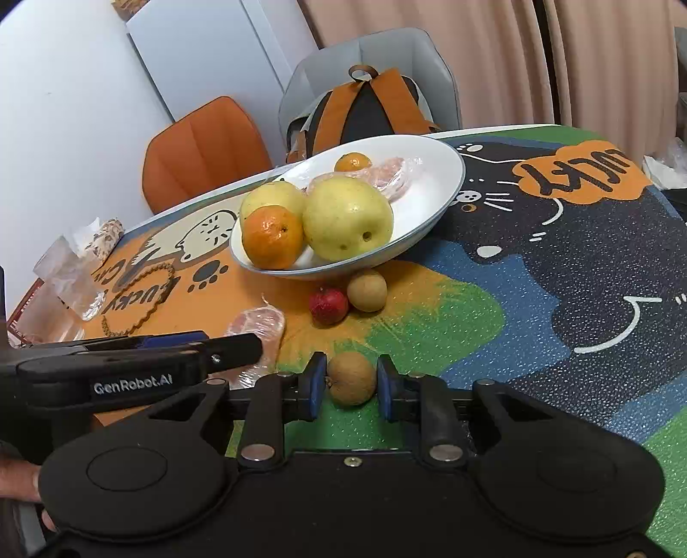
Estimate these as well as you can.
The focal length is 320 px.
Question: Is the white bowl near 418,210 nearer the camera than the small red fruit near 327,303, or is it the reverse?
Answer: small red fruit

Question: the small red fruit near 327,303, width
Use mm. Just the number.
Answer: 25

Question: For this image, determine the depth of the small brown fruit near 351,376. Use mm. Just the number.
Answer: 134

Question: Report the point-to-point distance between the small red fruit near 327,303 and the small brown fruit near 351,376. Use mm. Just the number.
Answer: 70

